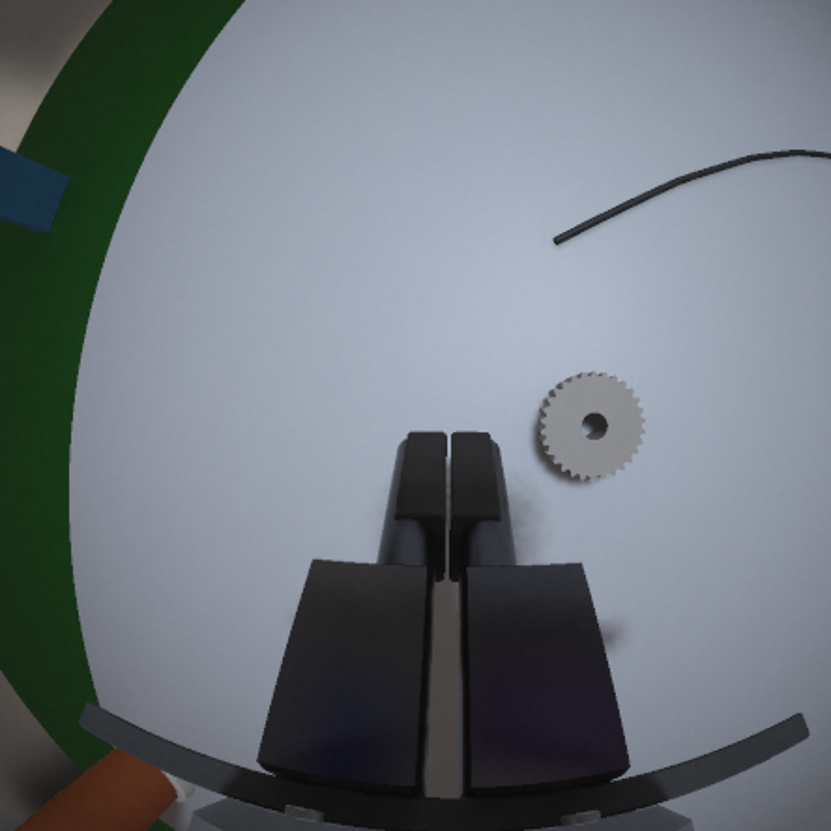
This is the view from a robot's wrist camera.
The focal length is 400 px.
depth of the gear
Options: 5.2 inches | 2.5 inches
5.2 inches
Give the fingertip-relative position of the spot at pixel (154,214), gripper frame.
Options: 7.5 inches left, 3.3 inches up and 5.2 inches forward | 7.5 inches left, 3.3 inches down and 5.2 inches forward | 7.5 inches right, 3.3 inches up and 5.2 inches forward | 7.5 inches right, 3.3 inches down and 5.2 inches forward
7.5 inches left, 3.3 inches up and 5.2 inches forward
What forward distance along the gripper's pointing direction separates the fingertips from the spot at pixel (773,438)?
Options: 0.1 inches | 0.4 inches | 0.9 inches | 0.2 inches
0.9 inches
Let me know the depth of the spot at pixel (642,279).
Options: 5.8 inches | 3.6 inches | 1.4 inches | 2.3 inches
5.8 inches
